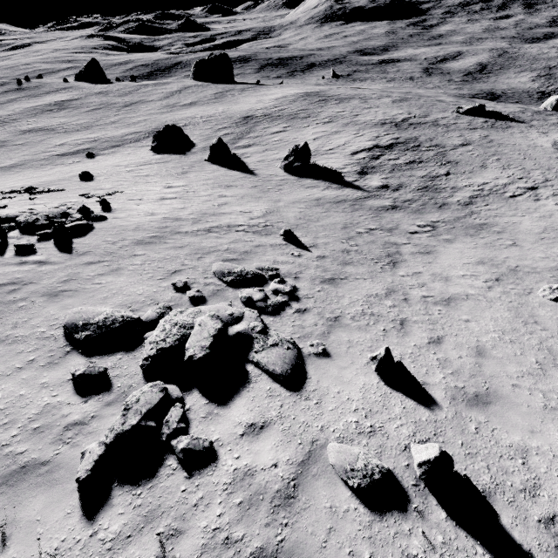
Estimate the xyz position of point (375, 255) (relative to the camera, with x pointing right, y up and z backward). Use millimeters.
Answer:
(4559, 1093, -13203)

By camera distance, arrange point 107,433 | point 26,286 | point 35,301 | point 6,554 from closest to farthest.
point 6,554
point 107,433
point 35,301
point 26,286

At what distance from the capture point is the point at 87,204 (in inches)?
681

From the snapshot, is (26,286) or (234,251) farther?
(234,251)

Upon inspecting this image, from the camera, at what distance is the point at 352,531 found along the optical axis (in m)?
4.34

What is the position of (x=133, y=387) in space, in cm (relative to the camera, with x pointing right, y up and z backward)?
(-324, -242, -622)

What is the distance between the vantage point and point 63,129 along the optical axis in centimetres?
4909

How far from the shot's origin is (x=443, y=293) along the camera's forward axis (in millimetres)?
10703

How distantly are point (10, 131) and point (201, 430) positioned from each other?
72764mm

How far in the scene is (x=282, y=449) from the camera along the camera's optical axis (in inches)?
208

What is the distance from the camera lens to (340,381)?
6.84 metres

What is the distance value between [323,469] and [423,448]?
1850 millimetres

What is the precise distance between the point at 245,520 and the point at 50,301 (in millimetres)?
8398

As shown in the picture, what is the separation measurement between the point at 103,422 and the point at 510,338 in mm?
11077

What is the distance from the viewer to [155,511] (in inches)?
172

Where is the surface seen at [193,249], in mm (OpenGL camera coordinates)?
(-3797, 1291, -12336)

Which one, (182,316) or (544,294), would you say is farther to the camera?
(544,294)

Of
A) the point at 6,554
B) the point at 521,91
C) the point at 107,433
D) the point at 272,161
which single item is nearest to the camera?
the point at 6,554

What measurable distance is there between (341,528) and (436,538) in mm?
1509

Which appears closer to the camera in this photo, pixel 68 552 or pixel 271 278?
pixel 68 552

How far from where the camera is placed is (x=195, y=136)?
38250 millimetres

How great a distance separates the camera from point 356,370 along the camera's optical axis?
721cm

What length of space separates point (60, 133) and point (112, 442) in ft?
198
